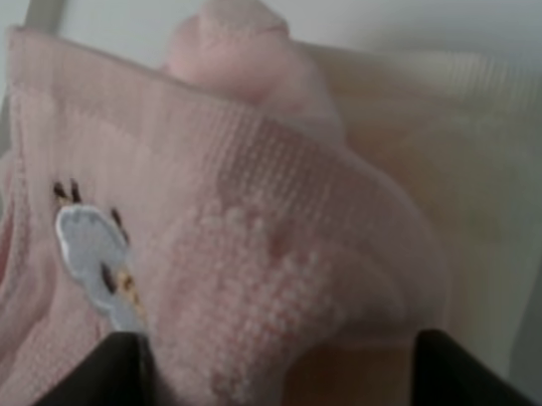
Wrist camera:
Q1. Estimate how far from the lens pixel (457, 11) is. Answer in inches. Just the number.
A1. 7.7

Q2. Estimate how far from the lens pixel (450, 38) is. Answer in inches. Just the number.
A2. 7.8

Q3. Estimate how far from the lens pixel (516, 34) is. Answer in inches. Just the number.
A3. 7.3

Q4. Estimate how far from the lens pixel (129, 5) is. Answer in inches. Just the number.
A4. 10.3

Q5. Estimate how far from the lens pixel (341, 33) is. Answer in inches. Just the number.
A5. 8.5

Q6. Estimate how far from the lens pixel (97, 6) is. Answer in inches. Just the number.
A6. 10.6

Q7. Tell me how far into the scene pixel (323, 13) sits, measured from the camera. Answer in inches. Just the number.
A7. 8.6

